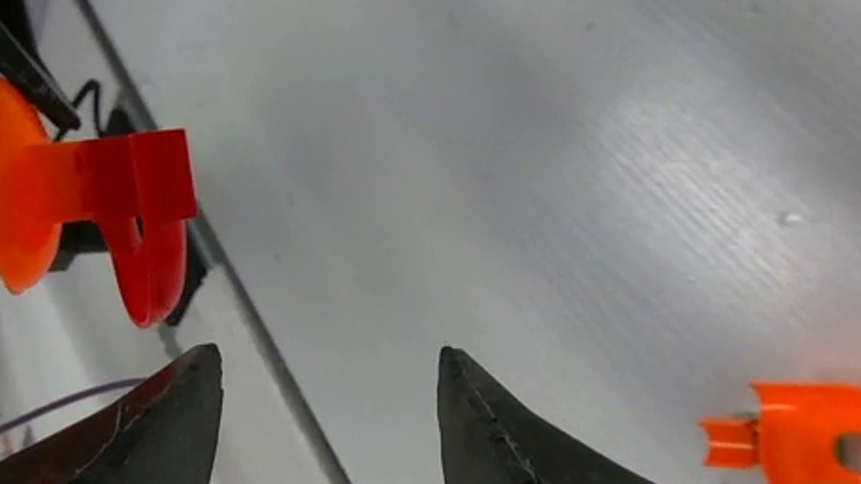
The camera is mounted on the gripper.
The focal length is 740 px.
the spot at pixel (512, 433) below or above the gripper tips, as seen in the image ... below
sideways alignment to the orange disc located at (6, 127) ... left by 63 millimetres
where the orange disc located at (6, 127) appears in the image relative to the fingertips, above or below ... above
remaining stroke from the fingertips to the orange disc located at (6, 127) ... 32 millimetres
